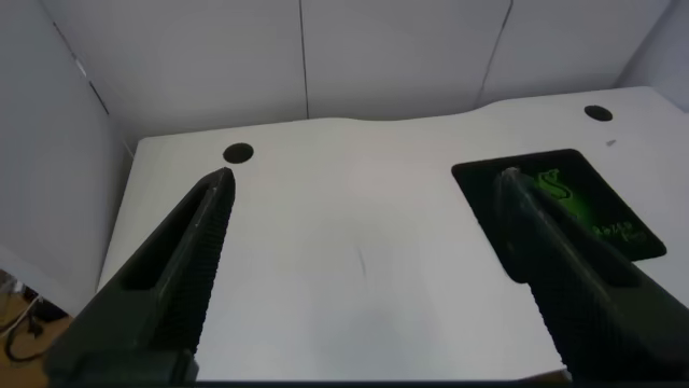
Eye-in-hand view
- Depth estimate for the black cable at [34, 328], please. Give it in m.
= 1.185
